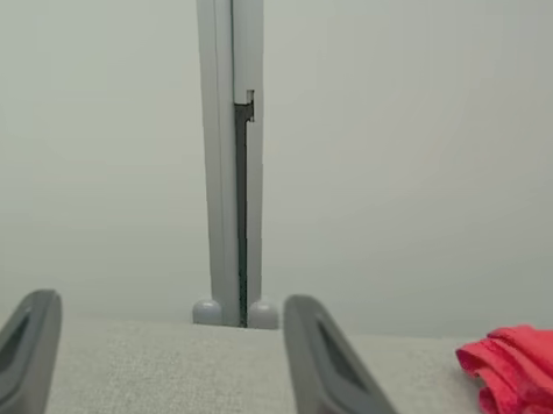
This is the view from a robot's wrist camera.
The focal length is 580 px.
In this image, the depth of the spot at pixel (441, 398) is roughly 13.3 inches.
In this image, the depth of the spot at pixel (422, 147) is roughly 25.1 inches.
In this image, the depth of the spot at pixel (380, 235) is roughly 26.4 inches.
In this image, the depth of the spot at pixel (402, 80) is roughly 24.4 inches.
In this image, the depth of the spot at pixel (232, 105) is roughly 25.4 inches.
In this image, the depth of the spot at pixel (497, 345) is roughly 13.6 inches.
